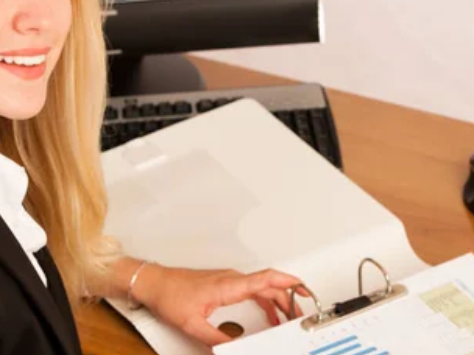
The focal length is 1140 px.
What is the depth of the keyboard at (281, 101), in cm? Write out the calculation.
Edges: (105, 110), (336, 128)
Physical size ≈ 29.3 cm
Size in pixels = √((336 − 105)² + (128 − 110)²) = 232 px
Distance = focal length × physical size ÷ size in pixels = 1140 × 29.3 ÷ 232 = 144.0 cm
